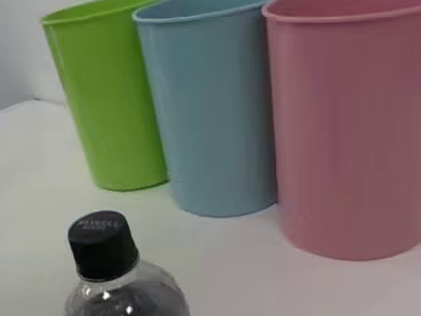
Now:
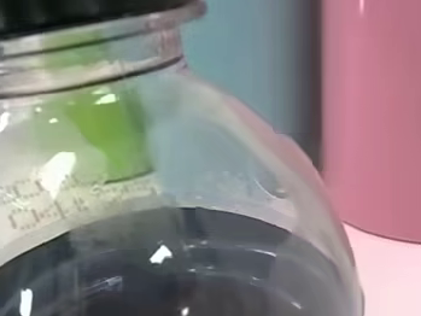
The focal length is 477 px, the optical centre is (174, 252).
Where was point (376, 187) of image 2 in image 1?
[304, 221]
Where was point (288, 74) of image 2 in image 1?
[258, 134]
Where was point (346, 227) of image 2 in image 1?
[291, 241]
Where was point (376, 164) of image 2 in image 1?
[304, 207]
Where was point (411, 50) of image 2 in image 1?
[317, 145]
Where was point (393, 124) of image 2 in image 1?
[311, 185]
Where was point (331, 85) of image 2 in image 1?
[278, 152]
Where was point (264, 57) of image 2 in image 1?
[240, 125]
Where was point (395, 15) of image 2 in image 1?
[306, 124]
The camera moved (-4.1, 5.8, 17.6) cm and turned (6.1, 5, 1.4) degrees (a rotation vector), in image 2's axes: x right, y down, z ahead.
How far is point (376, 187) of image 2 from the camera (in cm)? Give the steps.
Same point in image 1: (304, 221)
Lens distortion: small
With the camera's turn undone = (304, 221) rotated by (-6.1, -5, -1.4) degrees = (260, 269)
Shift in x = 260 - 376 = -116 px
Pixels from centre = 260 - 174 = 86 px
Depth = (focal length · move right - pixels from centre · move ahead) / shift = (477 · (-4.1) - 86 · 17.6) / (-116) = (-1955.7 - 1513.6) / (-116) = -3469.3 / (-116) = 29.9 cm
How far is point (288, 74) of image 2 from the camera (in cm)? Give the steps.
Same point in image 1: (258, 134)
Lens distortion: small
With the camera's turn undone = (258, 134) rotated by (-6.1, -5, -1.4) degrees = (212, 186)
Shift in y = 186 - 74 = 112 px
Pixels from centre = 186 - 252 = -66 px
Depth = (focal length · move down - pixels from centre · move ahead) / shift = (477 · 5.8 - (-66) · 17.6) / 112 = (2766.6 - (-1161.6)) / 112 = 3928.2 / 112 = 35.1 cm
